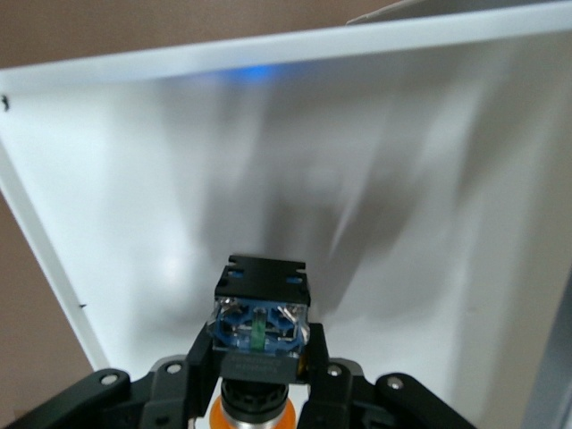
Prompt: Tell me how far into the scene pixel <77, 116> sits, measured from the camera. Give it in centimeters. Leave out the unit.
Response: 12.7

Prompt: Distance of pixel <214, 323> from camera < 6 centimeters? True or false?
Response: False

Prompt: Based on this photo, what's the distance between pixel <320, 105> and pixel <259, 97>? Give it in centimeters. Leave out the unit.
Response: 2.2

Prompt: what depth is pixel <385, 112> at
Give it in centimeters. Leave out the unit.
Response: 12.3

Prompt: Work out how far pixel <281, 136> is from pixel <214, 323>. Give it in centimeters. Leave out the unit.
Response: 7.3

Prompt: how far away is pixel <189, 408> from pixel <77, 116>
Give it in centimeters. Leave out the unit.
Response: 10.9

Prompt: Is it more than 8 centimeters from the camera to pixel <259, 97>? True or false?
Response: True

